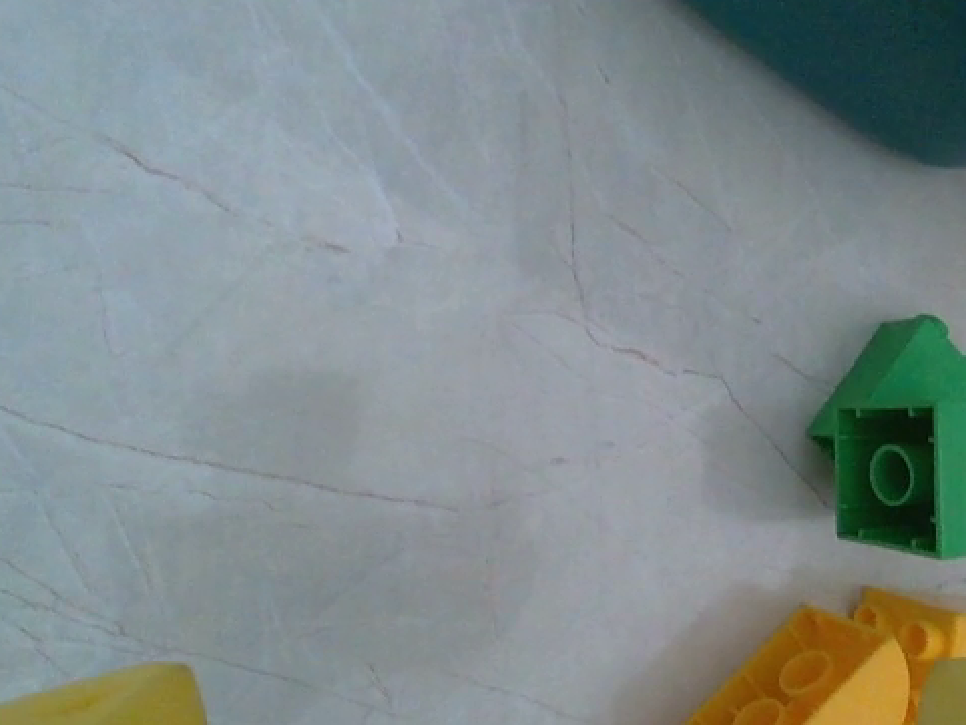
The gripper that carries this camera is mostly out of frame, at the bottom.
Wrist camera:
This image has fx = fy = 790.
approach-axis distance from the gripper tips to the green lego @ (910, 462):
7 centimetres.
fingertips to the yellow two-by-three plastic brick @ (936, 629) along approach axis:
7 centimetres.
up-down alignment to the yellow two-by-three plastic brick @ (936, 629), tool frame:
5 centimetres down.
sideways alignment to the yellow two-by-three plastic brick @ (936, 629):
9 centimetres right.
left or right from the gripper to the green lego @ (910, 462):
Right.
